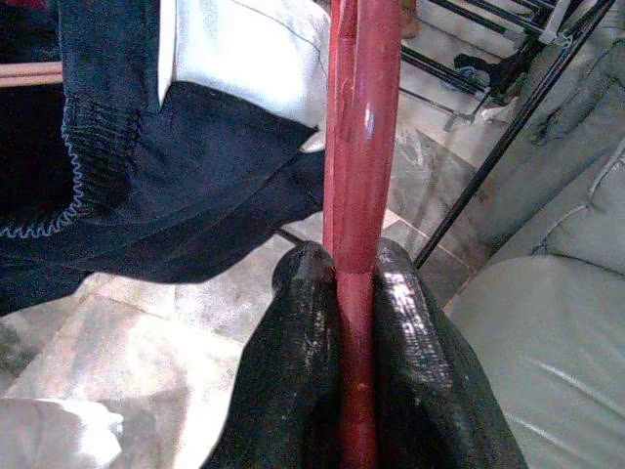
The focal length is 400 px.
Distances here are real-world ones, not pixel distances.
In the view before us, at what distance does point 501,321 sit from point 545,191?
29.2 centimetres

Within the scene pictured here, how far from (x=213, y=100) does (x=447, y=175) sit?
96.0 centimetres

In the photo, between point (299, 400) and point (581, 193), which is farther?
point (581, 193)

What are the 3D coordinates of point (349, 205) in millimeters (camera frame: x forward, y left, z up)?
(67, -6, 4)

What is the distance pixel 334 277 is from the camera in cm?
7.5

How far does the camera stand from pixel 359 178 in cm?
6.5

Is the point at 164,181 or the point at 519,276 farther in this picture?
the point at 519,276

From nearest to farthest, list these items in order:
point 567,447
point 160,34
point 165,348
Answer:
1. point 160,34
2. point 567,447
3. point 165,348

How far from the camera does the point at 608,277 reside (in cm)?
43.7

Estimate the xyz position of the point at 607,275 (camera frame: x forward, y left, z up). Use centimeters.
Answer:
(43.7, -32.8, -5.0)

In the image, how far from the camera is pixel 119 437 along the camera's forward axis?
66.4 centimetres

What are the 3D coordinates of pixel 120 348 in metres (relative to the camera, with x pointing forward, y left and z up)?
(0.737, 0.359, -0.221)

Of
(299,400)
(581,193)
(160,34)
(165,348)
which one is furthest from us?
(165,348)

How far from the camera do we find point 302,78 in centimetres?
19.0

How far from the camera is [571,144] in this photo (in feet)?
1.98

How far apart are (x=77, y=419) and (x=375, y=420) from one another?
2.555 ft

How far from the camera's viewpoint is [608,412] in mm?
382

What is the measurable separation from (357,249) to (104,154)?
13.5 centimetres

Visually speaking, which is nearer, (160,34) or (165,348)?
(160,34)

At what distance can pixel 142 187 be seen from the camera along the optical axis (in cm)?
17.7

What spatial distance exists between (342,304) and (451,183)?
1.03 meters

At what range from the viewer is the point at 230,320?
0.78 m

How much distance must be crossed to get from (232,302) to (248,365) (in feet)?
2.50
